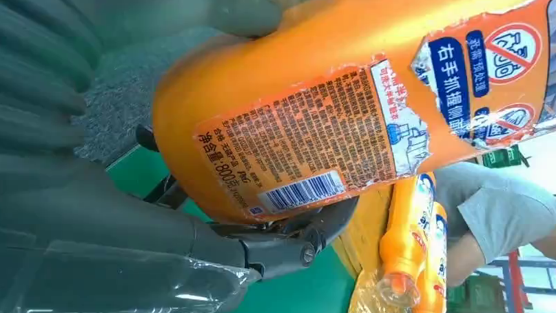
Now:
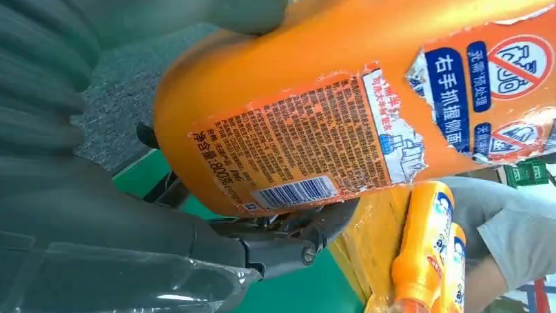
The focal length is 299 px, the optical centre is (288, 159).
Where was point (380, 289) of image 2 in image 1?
[369, 265]
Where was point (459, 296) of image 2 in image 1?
[441, 269]
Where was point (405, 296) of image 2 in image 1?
[393, 270]
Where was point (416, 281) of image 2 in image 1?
[402, 256]
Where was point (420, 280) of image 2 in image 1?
[406, 255]
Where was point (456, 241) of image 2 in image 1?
[438, 219]
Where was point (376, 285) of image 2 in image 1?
[365, 262]
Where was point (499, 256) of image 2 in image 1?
[477, 232]
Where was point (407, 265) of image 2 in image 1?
[394, 242]
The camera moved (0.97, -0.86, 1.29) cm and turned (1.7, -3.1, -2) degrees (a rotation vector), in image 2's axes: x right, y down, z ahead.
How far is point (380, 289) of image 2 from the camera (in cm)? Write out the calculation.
Match in image 1: (369, 265)
Lens distortion: small
With the camera's turn undone = (369, 265) rotated by (-1.7, 3.1, 2) degrees = (384, 280)
Parallax in y = 280 - 289 = -9 px, too small to triangulate
Estimated depth ≈ 44.5 cm
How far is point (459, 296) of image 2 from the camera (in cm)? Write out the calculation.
Match in image 1: (441, 269)
Lens distortion: small
With the camera's turn undone = (441, 269) rotated by (-1.7, 3.1, 2) degrees = (460, 288)
Parallax in y = 288 - 296 = -8 px, too small to triangulate
Estimated depth ≈ 53.1 cm
